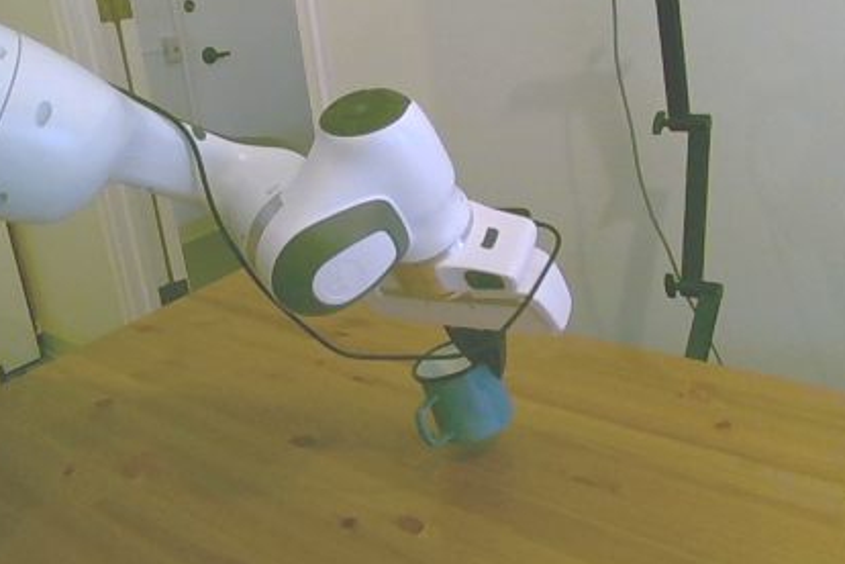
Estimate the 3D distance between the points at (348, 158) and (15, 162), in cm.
22.7
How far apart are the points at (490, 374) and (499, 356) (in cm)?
3.6
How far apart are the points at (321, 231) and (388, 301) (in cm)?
20.3
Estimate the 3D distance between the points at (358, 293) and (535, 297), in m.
0.151
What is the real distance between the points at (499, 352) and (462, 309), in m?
0.080
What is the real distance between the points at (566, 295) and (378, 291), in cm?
17.3
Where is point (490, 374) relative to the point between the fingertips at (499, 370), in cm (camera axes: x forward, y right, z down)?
-0.9, -1.0, 0.2
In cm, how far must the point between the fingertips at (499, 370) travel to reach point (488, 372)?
1.6
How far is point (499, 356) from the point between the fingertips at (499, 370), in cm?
4.2
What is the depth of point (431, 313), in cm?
74.0
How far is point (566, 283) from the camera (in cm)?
68.1
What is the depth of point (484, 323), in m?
0.717
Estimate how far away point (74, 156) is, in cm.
46.0
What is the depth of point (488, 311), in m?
0.701
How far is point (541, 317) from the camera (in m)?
0.676
